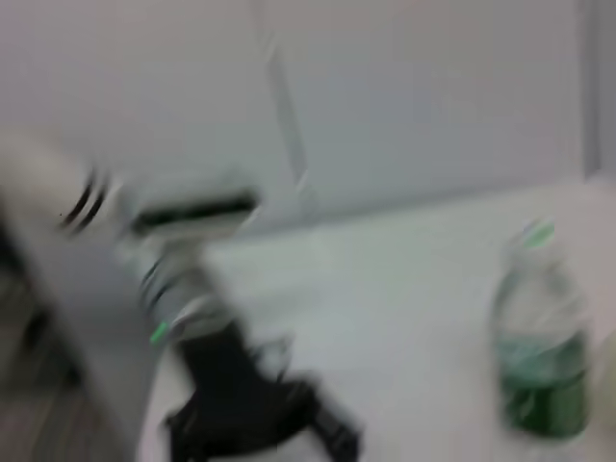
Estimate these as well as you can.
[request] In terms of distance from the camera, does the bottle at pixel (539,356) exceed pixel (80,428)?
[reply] No
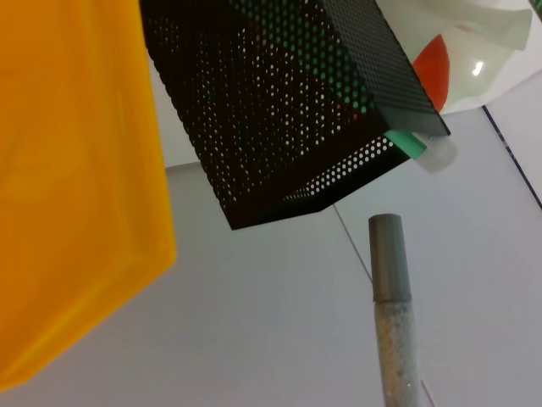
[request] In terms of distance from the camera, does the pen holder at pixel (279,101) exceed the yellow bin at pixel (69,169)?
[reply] Yes
